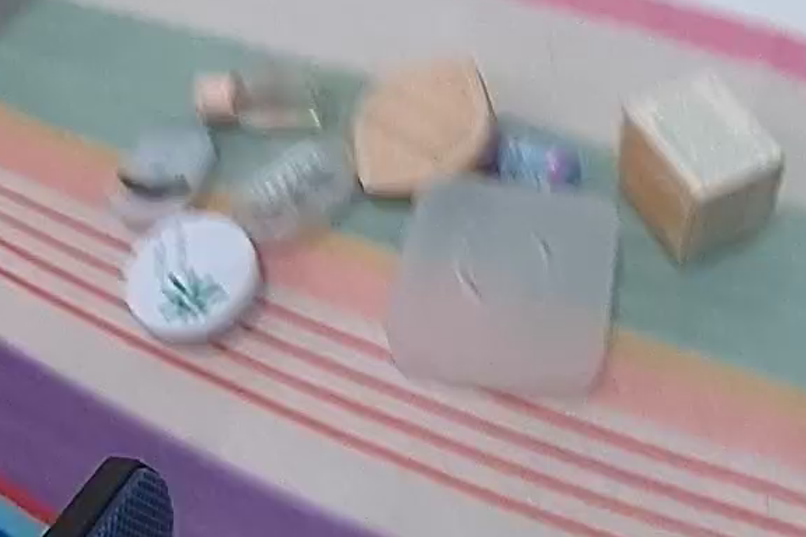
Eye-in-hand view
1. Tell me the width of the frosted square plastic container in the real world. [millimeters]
78 mm
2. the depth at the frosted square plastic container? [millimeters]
307 mm
